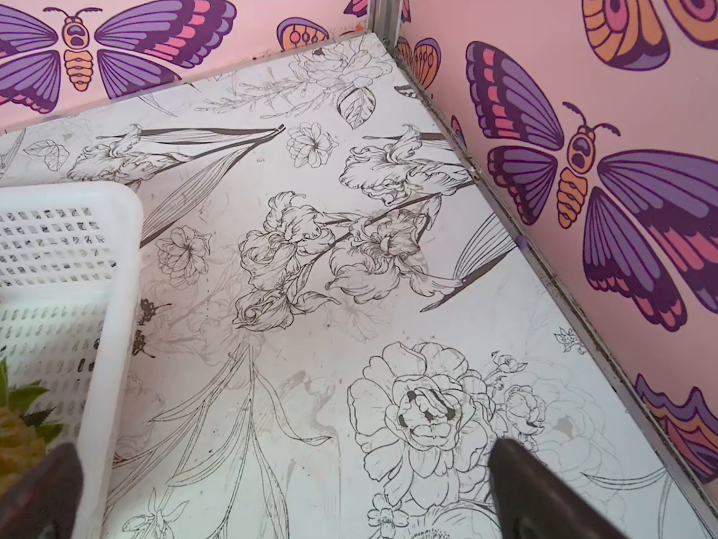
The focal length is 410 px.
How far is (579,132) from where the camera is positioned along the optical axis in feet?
1.194

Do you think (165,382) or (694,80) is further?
(165,382)

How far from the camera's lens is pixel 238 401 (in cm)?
32.6

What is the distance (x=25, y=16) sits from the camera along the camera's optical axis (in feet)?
1.281

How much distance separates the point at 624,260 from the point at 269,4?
46.2 centimetres

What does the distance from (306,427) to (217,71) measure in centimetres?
44.8

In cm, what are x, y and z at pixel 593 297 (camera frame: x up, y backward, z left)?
(-2.0, -40.9, -19.8)

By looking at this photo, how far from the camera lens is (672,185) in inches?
12.19

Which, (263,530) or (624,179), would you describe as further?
(624,179)

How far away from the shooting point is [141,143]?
0.445 m

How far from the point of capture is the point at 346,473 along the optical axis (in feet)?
1.026

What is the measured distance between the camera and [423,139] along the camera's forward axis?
18.28 inches

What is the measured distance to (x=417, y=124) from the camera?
1.558ft

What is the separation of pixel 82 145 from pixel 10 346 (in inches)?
9.23

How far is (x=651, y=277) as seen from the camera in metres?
0.350

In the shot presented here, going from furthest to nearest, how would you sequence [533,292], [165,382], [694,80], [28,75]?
[28,75]
[533,292]
[165,382]
[694,80]

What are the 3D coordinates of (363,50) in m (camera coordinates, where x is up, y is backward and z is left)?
(0.269, -0.535, -0.004)

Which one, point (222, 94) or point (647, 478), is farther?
point (222, 94)

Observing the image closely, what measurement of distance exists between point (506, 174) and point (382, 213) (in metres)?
0.144

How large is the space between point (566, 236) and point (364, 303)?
0.635ft

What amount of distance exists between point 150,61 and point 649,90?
51.5 centimetres

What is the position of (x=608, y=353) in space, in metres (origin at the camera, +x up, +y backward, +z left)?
(-0.065, -0.412, -0.208)

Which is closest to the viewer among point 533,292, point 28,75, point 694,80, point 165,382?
point 694,80
